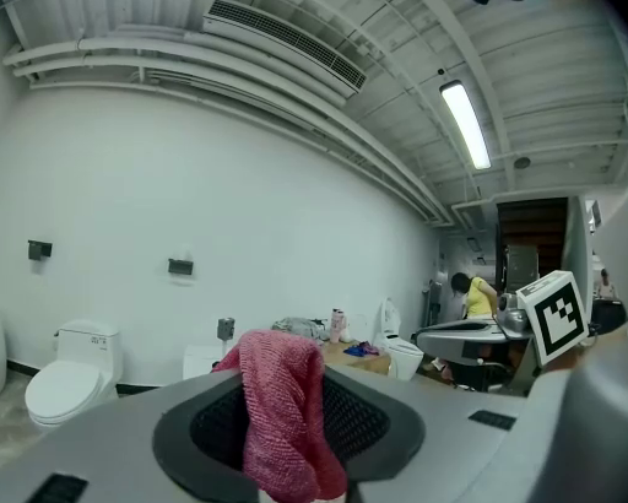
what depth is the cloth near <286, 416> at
7.0 centimetres.
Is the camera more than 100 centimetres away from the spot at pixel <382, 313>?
Yes.
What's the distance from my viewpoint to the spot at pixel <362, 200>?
229.4 centimetres.
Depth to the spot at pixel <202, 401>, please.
5.1 centimetres.
